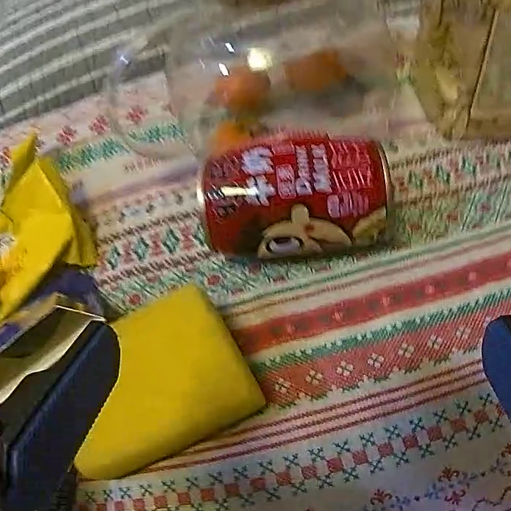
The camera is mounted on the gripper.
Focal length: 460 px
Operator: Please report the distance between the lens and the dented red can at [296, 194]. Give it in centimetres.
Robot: About 19.9 cm
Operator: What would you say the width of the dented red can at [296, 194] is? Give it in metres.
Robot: About 0.059 m
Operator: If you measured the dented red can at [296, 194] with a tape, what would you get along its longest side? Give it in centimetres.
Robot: About 8.5 cm
